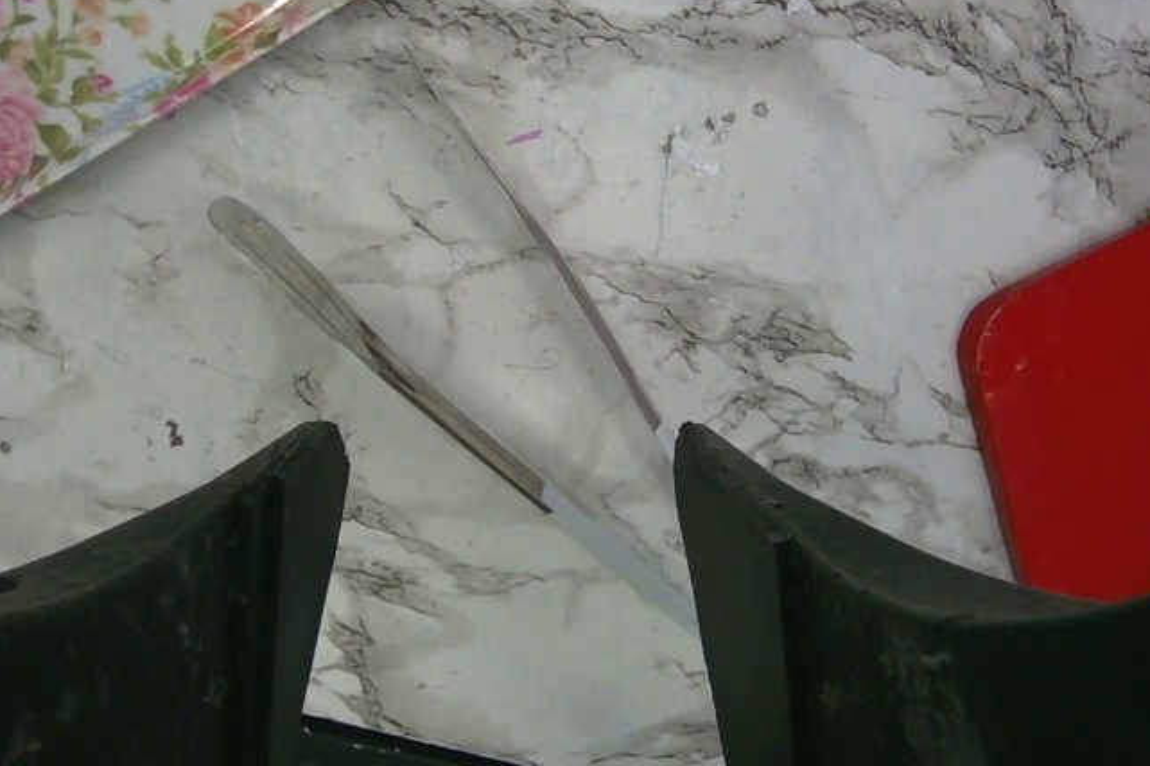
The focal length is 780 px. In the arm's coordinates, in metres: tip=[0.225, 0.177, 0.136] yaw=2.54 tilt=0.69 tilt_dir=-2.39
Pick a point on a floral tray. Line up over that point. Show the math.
Floral tray: pixel (4, 29)
Going straight down, the gripper lands at: (454, 320)
Error right in the image ≈ -0.129 m
Error up in the image ≈ 0.093 m
Image right, in the arm's axes = (cos(yaw), sin(yaw)) = (cos(2.54), sin(2.54)) = (-0.824, 0.566)
Image up, in the arm's axes = (-sin(yaw), cos(yaw)) = (-0.566, -0.824)
Move = error right × image right + error up × image up = -0.129 × (-0.824, 0.566) + 0.093 × (-0.566, -0.824) = (0.054, -0.150) m
Goal = tip + move = (0.225, 0.177) + (0.054, -0.150) = (0.279, 0.027) m
Distance to move = √(0.054² + (-0.150)²) = 0.159 m
Lined up before moving (within 0.02 m)? 0.159 ≥ 0.02, so no
